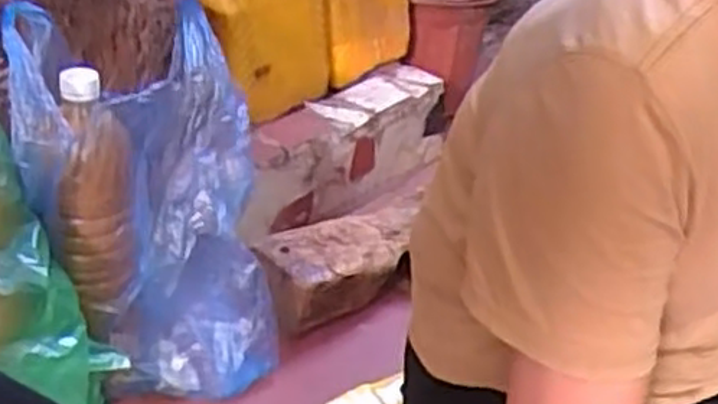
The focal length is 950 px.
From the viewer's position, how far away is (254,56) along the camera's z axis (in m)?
1.132

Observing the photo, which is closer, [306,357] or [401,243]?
[306,357]

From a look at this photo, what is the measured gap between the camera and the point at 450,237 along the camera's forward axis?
2.501 feet

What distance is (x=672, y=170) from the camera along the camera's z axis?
545 millimetres

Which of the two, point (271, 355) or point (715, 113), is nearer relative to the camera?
point (715, 113)

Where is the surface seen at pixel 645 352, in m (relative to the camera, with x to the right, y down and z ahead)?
(0.177, 0.093, 0.584)

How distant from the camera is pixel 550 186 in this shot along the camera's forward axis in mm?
607

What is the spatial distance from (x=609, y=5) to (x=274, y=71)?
643 mm

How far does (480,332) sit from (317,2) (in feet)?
1.897

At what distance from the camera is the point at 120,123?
798 mm

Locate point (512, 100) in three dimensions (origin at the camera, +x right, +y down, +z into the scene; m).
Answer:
(0.106, -0.070, 0.650)

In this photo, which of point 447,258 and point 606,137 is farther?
point 447,258

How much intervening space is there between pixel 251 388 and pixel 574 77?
0.506 metres

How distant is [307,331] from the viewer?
3.336 ft

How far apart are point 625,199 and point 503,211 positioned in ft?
0.364

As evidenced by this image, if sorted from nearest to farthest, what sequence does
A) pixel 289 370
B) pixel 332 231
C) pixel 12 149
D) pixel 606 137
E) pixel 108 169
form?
1. pixel 606 137
2. pixel 12 149
3. pixel 108 169
4. pixel 289 370
5. pixel 332 231

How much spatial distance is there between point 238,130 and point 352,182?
1.180ft

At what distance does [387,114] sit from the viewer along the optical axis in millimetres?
1270

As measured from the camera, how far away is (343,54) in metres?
1.284

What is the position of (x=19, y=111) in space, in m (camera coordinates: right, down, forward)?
(-0.253, -0.067, 0.708)

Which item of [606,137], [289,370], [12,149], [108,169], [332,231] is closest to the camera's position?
[606,137]

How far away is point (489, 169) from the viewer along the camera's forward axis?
2.217 ft

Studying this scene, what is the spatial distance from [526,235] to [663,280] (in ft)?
0.300
